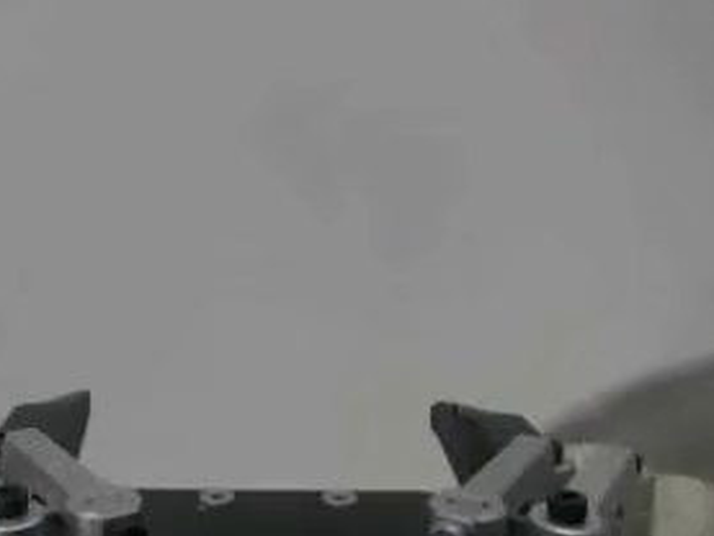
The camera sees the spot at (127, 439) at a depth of 52 centimeters.
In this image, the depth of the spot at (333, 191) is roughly 56 centimeters.
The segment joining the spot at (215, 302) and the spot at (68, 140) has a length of 14 centimeters.
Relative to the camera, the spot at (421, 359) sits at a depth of 59 centimeters.
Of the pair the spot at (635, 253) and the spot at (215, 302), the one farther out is the spot at (635, 253).
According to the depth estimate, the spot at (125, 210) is 51 centimeters from the camera.
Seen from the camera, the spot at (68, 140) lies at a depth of 50 centimeters.
